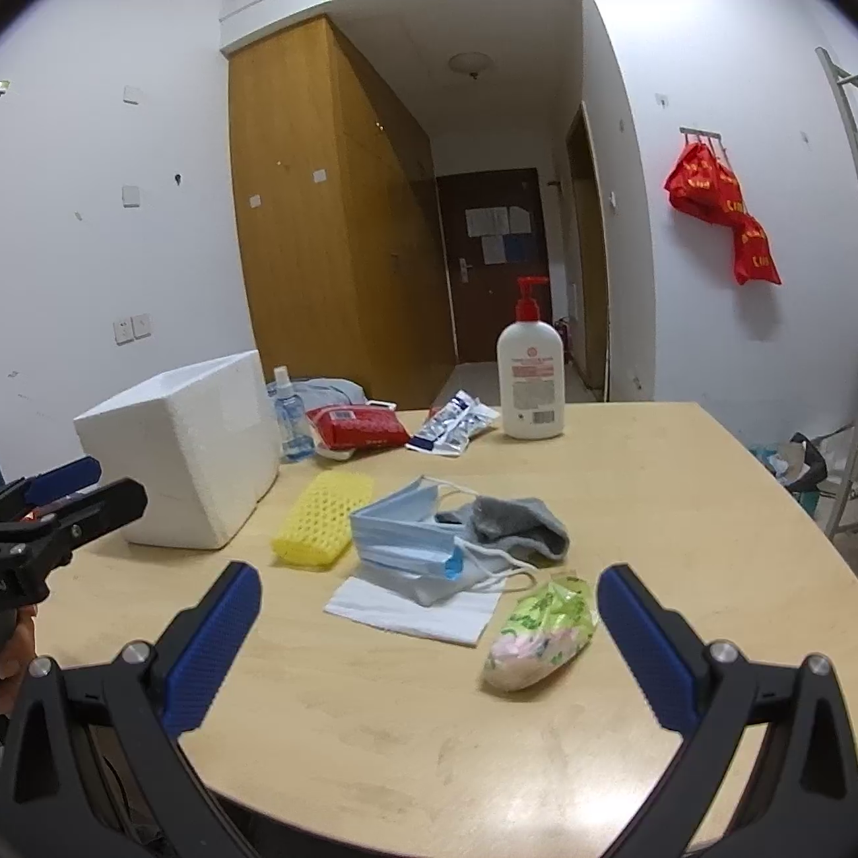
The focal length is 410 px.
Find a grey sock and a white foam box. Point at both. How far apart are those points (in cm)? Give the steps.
Grey sock: pixel (517, 522), depth ≈ 29.8 cm
White foam box: pixel (190, 456), depth ≈ 31.8 cm
Gap across the image ≈ 28.4 cm
Depth gap = 31.8 − 29.8 = 2.0 cm
Total distance = √(gap across the image² + depth gap²) = √(28.4² + 2.0²) = 28.5 cm
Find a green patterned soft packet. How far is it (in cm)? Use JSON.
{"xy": [543, 634], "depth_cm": 20.0}
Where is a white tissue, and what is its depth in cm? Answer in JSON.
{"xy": [408, 611], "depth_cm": 26.1}
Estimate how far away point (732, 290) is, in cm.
122.2
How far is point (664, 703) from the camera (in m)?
0.06
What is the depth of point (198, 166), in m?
1.28
